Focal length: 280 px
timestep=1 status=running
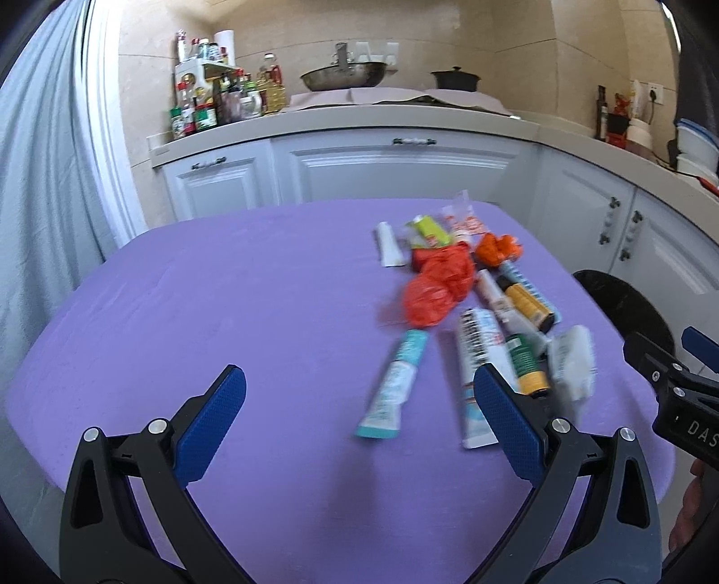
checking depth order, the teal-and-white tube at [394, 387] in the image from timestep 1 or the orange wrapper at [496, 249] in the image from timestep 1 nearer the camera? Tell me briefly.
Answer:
The teal-and-white tube is nearer.
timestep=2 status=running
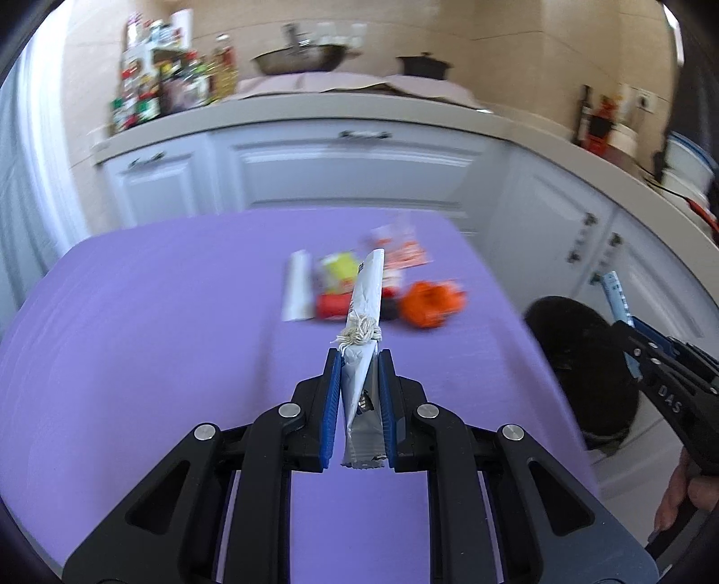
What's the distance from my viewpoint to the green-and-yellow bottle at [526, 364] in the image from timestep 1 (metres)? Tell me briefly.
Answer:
That's 0.155 m.
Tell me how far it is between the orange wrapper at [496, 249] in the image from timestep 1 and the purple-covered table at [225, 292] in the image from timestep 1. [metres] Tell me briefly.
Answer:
That's roughly 0.296 m.
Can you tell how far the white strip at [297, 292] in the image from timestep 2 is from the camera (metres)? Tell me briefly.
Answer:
Depth: 0.264 m.
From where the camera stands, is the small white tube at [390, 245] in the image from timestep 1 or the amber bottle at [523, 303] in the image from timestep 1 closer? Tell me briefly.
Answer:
It looks like the amber bottle is nearer.
